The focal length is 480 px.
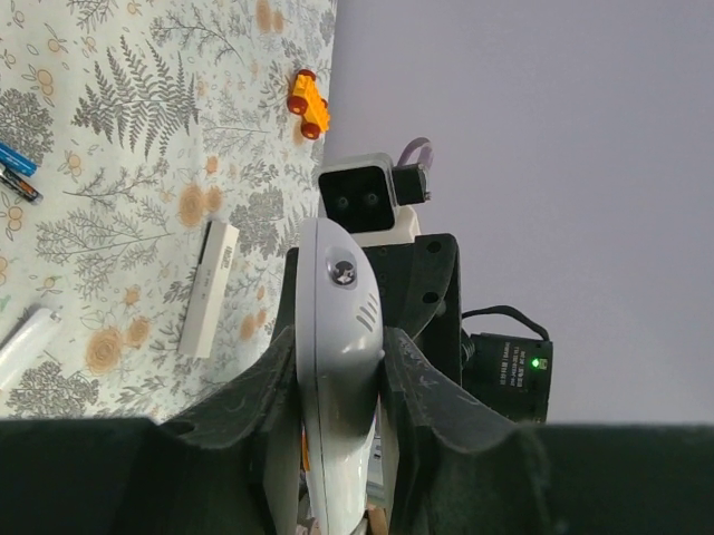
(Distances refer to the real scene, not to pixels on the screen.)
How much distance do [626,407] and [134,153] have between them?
80.4 centimetres

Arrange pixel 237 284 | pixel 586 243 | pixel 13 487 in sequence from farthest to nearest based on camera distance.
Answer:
pixel 586 243
pixel 237 284
pixel 13 487

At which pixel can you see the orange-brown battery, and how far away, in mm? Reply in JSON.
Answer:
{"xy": [13, 178], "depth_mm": 310}

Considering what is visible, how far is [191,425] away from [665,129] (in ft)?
2.76

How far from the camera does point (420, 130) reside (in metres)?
0.82

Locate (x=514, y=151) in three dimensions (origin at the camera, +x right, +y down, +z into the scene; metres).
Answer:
(0.257, -0.190, 0.782)

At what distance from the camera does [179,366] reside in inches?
20.80

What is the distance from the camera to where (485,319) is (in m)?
0.82

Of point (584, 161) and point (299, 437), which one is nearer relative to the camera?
point (299, 437)

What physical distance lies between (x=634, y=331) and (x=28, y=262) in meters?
0.81

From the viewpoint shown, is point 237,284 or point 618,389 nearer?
point 237,284

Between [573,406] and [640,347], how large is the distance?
0.474 feet

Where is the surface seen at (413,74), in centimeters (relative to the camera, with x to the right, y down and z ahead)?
(9.5, -32.8, 81.3)

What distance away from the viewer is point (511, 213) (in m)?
0.80

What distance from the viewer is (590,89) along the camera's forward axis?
2.426ft

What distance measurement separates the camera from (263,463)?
6.7 cm

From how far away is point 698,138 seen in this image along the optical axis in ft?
2.31

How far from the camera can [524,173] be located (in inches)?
30.77
